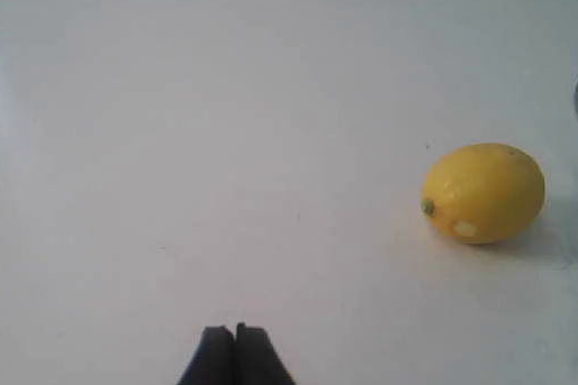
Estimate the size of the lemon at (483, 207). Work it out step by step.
Real span ~ 5.5 cm
Edge pixels: (483, 143), (483, 244)
Apparent span = 244 - 143 = 101 px
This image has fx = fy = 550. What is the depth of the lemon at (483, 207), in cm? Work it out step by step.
Distance from the camera = focal length * real span / apparent span = 550 * 5.5 / 101 = 30.0 cm
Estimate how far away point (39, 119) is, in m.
0.444
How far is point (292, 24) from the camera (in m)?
0.568
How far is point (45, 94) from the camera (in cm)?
47.4
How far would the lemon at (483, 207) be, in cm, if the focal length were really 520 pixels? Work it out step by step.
Distance from the camera = focal length * real span / apparent span = 520 * 5.5 / 101 = 28.3 cm
